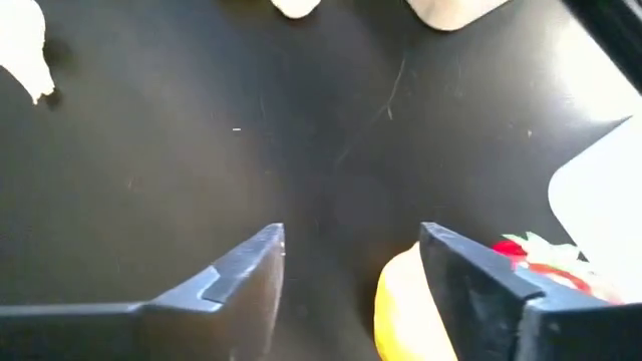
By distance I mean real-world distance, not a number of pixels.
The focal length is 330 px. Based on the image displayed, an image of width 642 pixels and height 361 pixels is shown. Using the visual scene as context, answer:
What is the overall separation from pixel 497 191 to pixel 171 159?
0.215 m

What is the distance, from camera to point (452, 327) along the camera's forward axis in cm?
8.4

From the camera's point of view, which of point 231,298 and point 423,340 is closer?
point 231,298

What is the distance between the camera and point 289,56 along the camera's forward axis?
0.739 ft

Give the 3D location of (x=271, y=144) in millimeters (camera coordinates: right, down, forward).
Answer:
(-36, -24, 213)

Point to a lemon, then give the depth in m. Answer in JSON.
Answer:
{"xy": [400, 300], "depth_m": 0.173}

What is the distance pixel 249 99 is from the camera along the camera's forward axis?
21.8 cm

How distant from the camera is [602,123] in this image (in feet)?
0.765

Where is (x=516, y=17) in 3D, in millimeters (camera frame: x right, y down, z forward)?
(143, -124, 245)

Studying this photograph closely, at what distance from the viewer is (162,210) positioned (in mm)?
201

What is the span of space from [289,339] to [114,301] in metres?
0.105

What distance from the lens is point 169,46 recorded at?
0.220 m

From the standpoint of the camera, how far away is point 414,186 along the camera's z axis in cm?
21.6

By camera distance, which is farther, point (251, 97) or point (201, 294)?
point (251, 97)

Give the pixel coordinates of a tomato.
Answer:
[542,266]

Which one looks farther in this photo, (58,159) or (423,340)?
(58,159)

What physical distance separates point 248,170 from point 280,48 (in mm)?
89

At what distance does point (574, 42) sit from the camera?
0.245 meters

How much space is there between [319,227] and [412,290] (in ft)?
0.218
